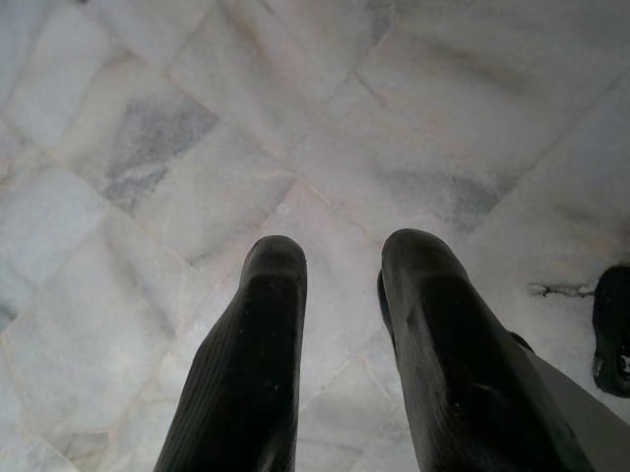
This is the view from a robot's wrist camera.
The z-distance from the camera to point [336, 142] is 65 centimetres.
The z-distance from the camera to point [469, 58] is 63 centimetres.
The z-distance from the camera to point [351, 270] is 65 centimetres.
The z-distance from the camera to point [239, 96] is 68 centimetres.
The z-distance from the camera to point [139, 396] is 71 centimetres.
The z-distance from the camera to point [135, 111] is 70 centimetres.
